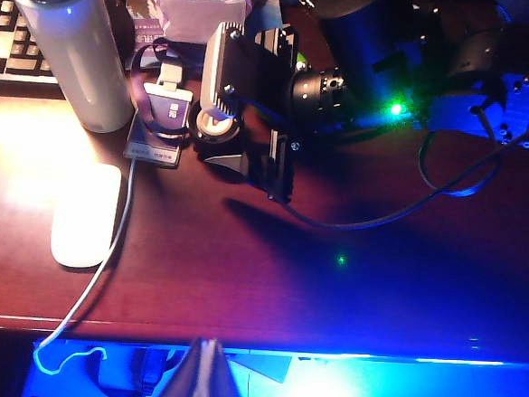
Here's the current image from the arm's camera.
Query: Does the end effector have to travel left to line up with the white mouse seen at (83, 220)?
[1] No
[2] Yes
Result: 2
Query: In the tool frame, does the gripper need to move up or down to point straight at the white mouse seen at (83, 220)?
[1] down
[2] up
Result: 1
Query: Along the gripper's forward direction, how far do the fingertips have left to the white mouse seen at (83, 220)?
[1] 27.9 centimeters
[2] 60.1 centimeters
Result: 1
